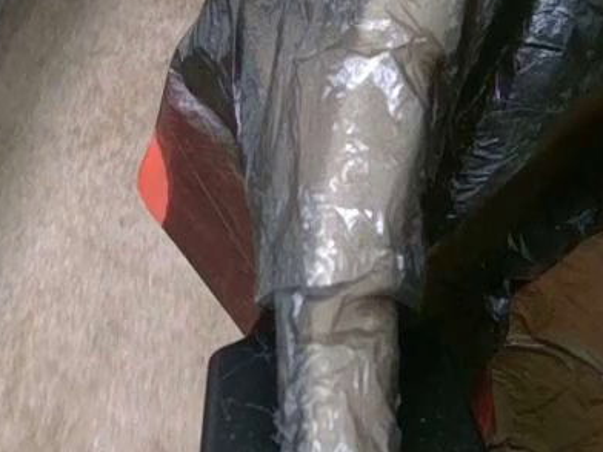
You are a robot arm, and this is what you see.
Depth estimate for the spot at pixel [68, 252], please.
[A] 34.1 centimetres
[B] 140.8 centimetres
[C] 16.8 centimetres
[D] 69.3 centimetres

D

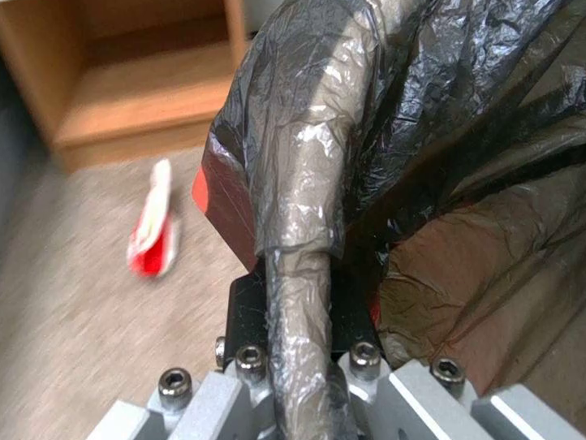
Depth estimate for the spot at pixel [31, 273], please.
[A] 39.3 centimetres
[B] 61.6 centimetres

B

